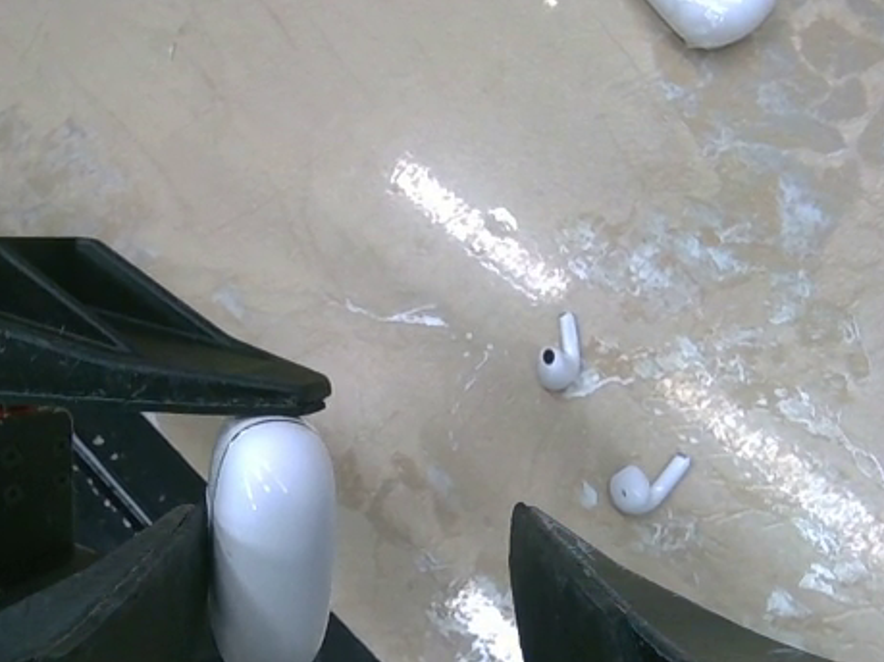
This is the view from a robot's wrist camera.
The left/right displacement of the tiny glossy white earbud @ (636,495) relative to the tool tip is 3.9in to the right.
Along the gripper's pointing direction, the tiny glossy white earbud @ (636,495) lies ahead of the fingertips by 3.1in.
